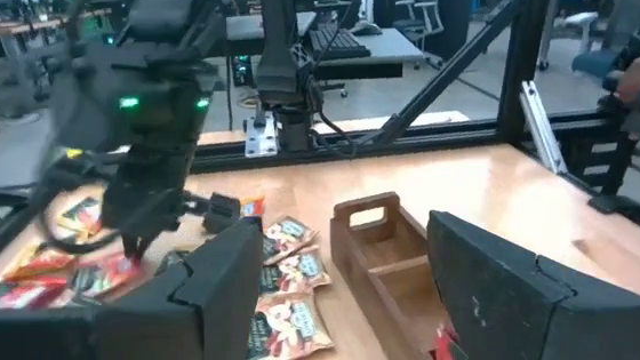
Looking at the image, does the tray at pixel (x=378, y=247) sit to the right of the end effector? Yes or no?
yes

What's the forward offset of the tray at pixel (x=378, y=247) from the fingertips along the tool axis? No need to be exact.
It's 0.24 m.

